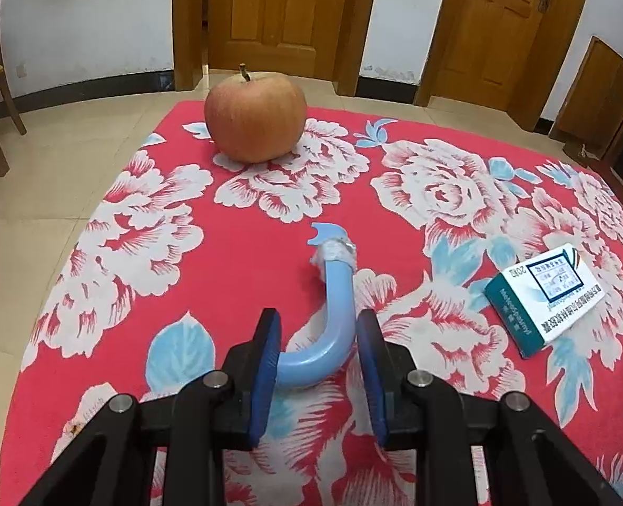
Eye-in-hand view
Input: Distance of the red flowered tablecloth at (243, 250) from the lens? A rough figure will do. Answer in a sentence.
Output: That's 172 millimetres.
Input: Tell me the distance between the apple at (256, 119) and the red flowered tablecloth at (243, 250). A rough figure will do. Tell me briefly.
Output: Best guess: 82 millimetres.
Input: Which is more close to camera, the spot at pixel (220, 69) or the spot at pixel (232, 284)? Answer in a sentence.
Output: The spot at pixel (232, 284) is closer.
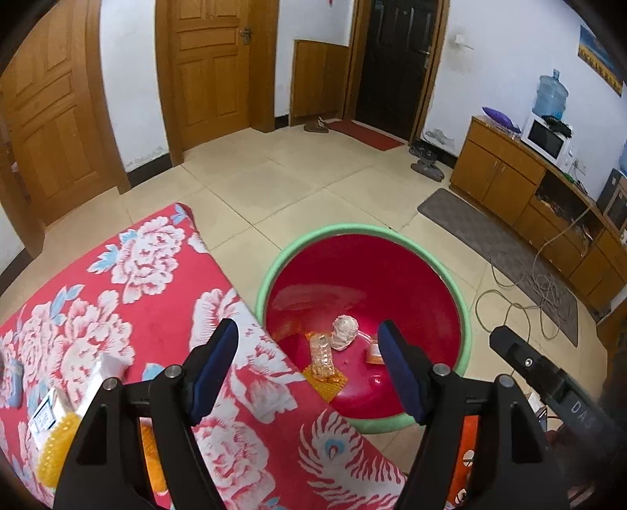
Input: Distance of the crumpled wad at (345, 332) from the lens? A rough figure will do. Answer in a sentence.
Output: That's 431 millimetres.
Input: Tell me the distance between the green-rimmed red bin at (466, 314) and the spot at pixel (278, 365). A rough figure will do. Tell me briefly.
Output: Best guess: 209 millimetres.
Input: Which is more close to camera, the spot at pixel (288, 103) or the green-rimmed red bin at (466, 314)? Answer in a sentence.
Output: The green-rimmed red bin at (466, 314) is closer.
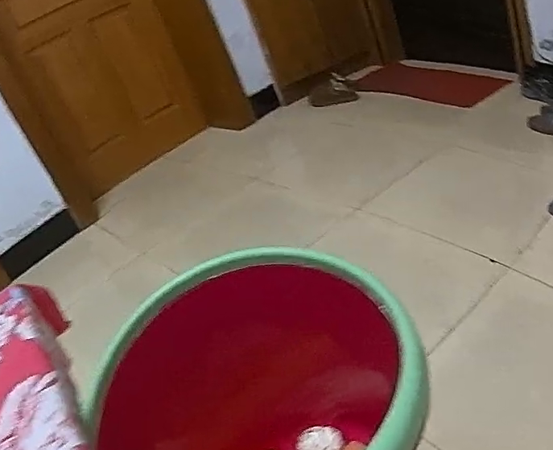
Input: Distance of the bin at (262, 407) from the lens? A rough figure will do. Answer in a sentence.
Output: That's 459 millimetres.
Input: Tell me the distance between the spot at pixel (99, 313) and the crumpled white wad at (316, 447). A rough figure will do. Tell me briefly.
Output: Best guess: 1102 millimetres.
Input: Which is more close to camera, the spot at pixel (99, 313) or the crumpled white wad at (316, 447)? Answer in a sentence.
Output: The crumpled white wad at (316, 447) is closer.
